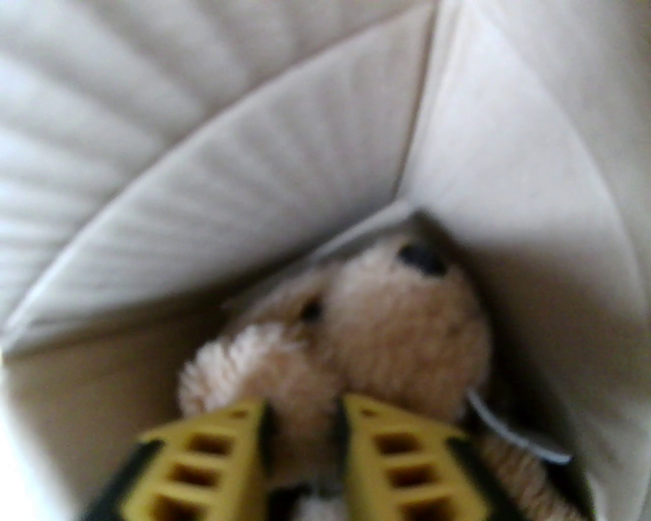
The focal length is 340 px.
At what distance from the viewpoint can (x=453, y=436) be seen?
60 millimetres

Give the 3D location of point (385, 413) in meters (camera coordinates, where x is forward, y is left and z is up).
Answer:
(0.074, -0.020, -0.042)

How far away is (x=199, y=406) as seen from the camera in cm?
11.0

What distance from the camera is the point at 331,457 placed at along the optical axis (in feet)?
0.299

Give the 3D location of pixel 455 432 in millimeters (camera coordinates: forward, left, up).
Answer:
(62, -35, -43)

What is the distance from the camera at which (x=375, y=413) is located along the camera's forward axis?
7.7 centimetres

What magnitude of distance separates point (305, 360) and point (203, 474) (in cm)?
5.9

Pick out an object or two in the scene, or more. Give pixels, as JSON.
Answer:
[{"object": "plush bear", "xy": [407, 326]}]

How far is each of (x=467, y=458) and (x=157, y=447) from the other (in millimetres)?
65

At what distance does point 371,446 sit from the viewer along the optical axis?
61mm

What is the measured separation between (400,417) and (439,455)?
0.018 m

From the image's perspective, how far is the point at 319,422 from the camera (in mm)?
95

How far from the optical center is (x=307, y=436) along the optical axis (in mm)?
92

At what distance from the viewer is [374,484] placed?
4.9 cm

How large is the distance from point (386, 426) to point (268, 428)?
0.108 ft
